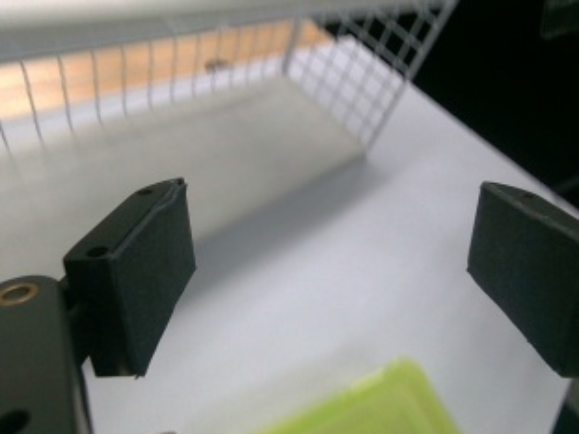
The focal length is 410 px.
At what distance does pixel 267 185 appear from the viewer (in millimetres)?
385

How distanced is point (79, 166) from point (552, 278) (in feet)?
1.137

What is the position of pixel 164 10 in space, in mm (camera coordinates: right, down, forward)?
(-52, -86, 170)

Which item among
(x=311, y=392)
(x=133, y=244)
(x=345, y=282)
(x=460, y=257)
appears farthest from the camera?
(x=460, y=257)

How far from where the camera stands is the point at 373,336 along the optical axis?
330 millimetres

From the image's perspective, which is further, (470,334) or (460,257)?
(460,257)

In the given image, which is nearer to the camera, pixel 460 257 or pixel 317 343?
pixel 317 343

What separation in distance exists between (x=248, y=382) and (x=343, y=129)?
1.003 ft

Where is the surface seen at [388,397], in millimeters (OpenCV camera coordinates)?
(63, 115, 255)

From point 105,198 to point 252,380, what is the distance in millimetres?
181

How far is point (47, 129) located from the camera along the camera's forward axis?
35.1 cm

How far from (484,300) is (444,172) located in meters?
0.181

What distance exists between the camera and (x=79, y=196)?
12.60 inches

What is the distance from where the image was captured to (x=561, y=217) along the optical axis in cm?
8.4

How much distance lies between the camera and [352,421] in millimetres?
248

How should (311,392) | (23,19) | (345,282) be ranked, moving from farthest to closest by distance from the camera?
1. (345,282)
2. (311,392)
3. (23,19)

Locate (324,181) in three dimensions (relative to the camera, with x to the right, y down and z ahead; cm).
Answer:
(3.8, -3.8, 43.1)

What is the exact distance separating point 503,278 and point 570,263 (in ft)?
0.068

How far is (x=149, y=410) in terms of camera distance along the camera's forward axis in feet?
0.831

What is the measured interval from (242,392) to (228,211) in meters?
0.148

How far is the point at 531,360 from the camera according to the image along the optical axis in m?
0.358

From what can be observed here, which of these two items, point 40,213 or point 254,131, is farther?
point 254,131

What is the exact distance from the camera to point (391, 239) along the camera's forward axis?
405 mm
